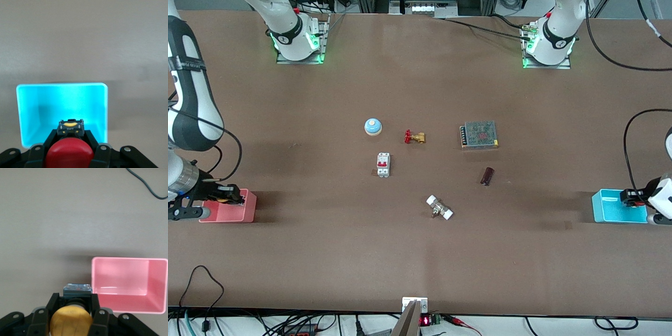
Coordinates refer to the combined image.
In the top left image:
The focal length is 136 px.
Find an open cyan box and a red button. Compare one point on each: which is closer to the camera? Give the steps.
Open cyan box: at (62, 105), depth ≈ 28.5 cm
Red button: at (68, 153), depth ≈ 10.4 cm
Depths: 10.4 < 28.5
Closer to the camera: red button
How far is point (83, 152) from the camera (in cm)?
10.5
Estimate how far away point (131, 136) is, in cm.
29.5
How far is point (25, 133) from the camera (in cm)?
23.0
